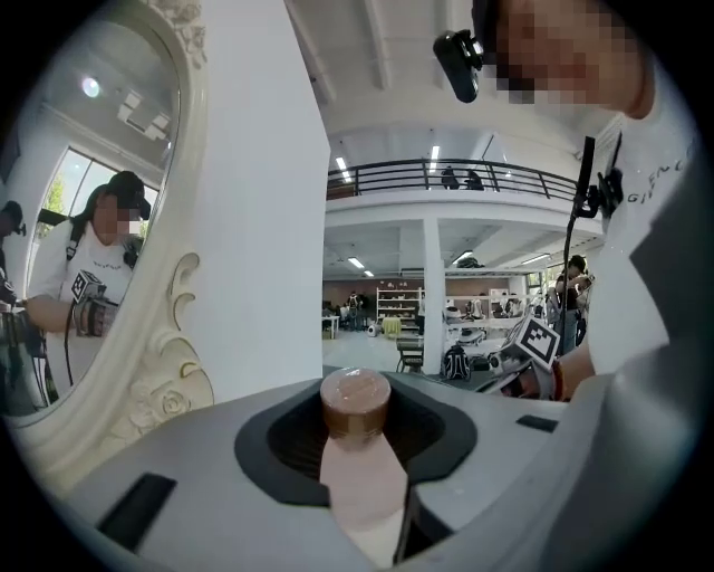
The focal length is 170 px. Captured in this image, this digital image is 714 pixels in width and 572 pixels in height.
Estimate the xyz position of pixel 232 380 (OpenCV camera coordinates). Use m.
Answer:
(-0.260, 0.199, 0.279)

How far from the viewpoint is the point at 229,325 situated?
29.1 centimetres

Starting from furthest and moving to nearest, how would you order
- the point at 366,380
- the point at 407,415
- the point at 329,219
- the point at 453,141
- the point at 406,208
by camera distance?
the point at 453,141, the point at 329,219, the point at 406,208, the point at 366,380, the point at 407,415

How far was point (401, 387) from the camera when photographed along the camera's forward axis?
0.268 feet

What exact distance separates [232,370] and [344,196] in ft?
10.376

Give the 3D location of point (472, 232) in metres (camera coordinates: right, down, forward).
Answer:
(2.416, -1.100, 3.006)

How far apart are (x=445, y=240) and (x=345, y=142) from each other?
3.679m

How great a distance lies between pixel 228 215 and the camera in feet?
0.922

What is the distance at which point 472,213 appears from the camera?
85.25 inches

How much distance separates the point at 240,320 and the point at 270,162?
43.2 cm

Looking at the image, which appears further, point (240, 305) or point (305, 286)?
point (305, 286)

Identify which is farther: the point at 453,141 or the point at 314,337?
the point at 453,141

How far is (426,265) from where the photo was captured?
230.5 centimetres

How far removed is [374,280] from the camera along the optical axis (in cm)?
575.3

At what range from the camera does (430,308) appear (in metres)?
2.274

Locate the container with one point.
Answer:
(360, 447)

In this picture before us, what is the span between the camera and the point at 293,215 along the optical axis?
536 millimetres

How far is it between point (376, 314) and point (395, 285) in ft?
3.860
